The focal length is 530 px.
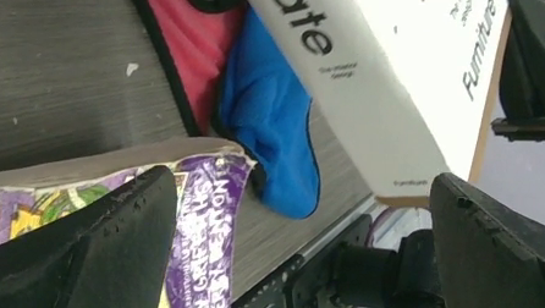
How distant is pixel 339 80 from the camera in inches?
7.37

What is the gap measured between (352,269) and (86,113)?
1.102 feet

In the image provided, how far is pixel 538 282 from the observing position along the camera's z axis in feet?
0.26

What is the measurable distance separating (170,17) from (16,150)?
0.14 metres

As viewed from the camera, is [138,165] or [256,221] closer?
[138,165]

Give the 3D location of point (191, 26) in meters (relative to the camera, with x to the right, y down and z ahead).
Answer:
(-0.057, -0.090, 0.372)

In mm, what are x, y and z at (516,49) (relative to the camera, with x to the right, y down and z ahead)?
(142, -61, 295)

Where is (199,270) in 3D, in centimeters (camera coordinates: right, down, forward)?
(-3.7, 6.1, 28.5)

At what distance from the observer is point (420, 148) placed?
0.20 metres

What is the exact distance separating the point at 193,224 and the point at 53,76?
11.1 cm

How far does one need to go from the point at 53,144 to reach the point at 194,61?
0.400 ft

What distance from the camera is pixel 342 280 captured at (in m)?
0.55

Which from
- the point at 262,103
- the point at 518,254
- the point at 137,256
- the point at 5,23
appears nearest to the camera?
the point at 518,254

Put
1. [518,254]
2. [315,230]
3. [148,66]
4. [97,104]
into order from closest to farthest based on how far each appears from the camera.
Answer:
[518,254]
[97,104]
[148,66]
[315,230]

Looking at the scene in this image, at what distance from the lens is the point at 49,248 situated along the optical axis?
0.300ft

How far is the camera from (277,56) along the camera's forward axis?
402 mm

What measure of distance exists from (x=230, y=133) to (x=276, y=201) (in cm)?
9.8

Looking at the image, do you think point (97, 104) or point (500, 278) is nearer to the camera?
point (500, 278)

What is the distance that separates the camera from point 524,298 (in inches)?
3.27

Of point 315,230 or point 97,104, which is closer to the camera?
point 97,104

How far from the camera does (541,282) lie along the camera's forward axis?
0.08 m

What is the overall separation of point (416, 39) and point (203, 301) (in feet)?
0.59

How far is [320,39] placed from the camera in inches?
6.91
